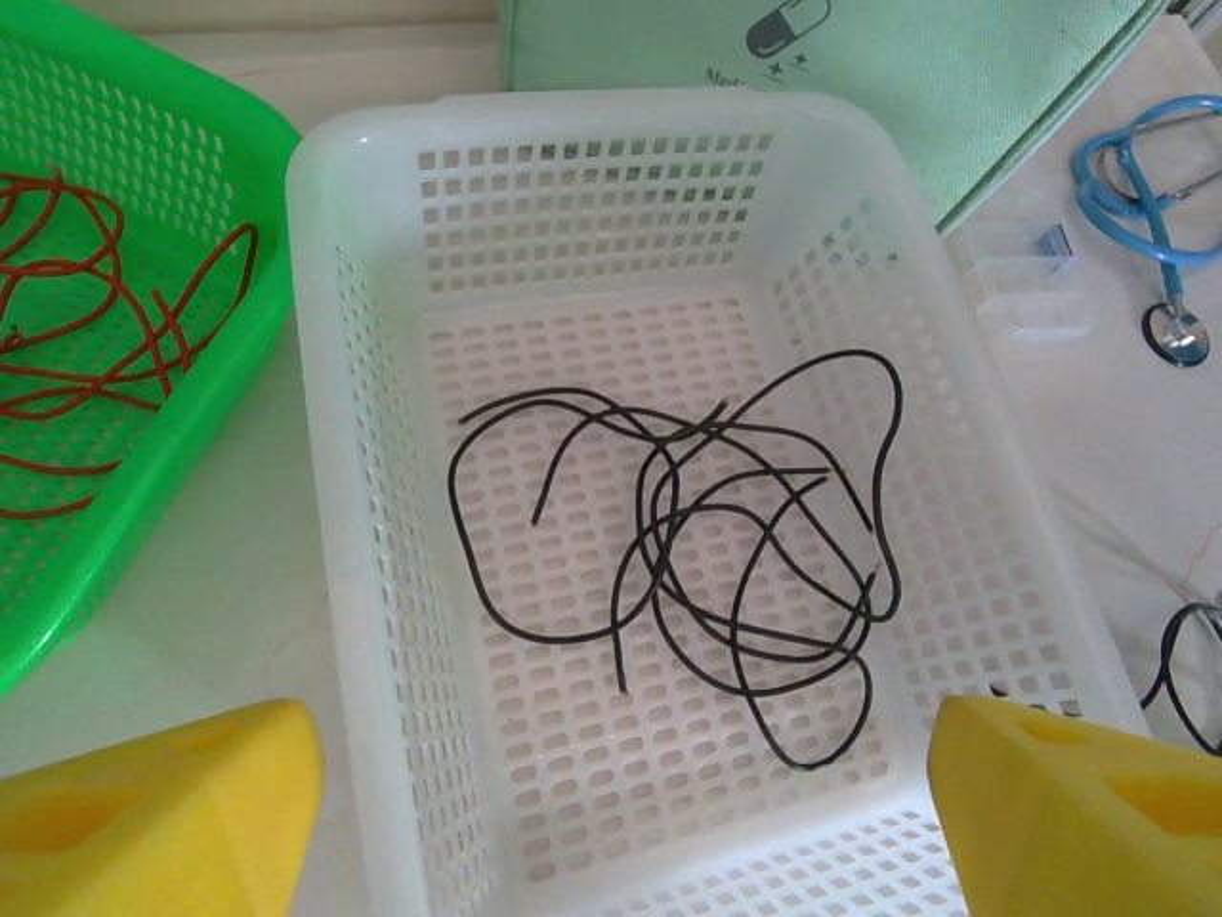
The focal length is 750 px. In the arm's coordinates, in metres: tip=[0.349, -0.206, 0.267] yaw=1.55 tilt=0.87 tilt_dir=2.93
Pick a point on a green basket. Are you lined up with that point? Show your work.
Green basket: pixel (188, 405)
Spot straight below the gripper: (499, 763)
Gap right in the picture ≈ -0.114 m
Gap up in the picture ≈ 0.109 m
Picture right, in the arm's axes = (cos(yaw), sin(yaw)) = (cos(1.55), sin(1.55)) = (0.021, 1.000)
Picture up, in the arm's axes = (-sin(yaw), cos(yaw)) = (-1.000, 0.021)
Move = gap right × picture right + gap up × picture up = -0.114 × (0.021, 1.000) + 0.109 × (-1.000, 0.021) = (-0.111, -0.112) m
Target = tip + move = (0.349, -0.206) + (-0.111, -0.112) = (0.238, -0.318) m
Length of the move = √((-0.111)² + (-0.112)²) = 0.158 m
Lined up (within 0.02 m)? 0.158 ≥ 0.02, so no
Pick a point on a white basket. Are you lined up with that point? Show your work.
White basket: pixel (363, 574)
Spot straight below the gripper: (499, 763)
Gap right in the picture ≈ -0.051 m
Gap up in the picture ≈ 0.054 m
Picture right, in the arm's axes = (cos(yaw), sin(yaw)) = (cos(1.55), sin(1.55)) = (0.021, 1.000)
Picture up, in the arm's axes = (-sin(yaw), cos(yaw)) = (-1.000, 0.021)
Move = gap right × picture right + gap up × picture up = -0.051 × (0.021, 1.000) + 0.054 × (-1.000, 0.021) = (-0.055, -0.050) m
Target = tip + move = (0.349, -0.206) + (-0.055, -0.050) = (0.294, -0.256) m
Length of the move = √((-0.055)² + (-0.050)²) = 0.074 m
Lined up (within 0.02 m)? 0.074 ≥ 0.02, so no
